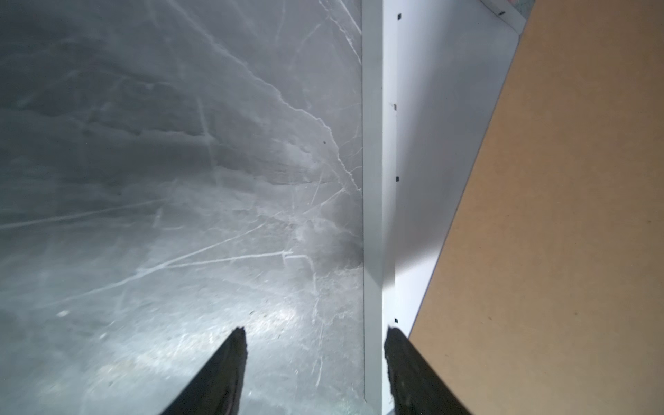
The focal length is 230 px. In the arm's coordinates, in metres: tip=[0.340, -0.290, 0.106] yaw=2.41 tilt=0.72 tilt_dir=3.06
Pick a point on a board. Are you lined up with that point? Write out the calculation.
Board: pixel (557, 215)
Spot straight below the gripper: (245, 280)
Gap right in the image ~ 0.136 m
Gap up in the image ~ 0.045 m
Image right, in the arm's axes = (cos(yaw), sin(yaw)) = (cos(2.41), sin(2.41)) = (-0.744, 0.668)
Image up, in the arm's axes = (-sin(yaw), cos(yaw)) = (-0.668, -0.744)
Move = gap right * image right + gap up * image up = 0.136 * (-0.744, 0.668) + 0.045 * (-0.668, -0.744) = (-0.131, 0.057) m
Goal = tip + move = (0.340, -0.290) + (-0.131, 0.057) = (0.209, -0.233) m
Length of the move = sqrt((-0.131)**2 + 0.057**2) = 0.143 m
Lined up (within 0.02 m)? 0.143 >= 0.02, so no
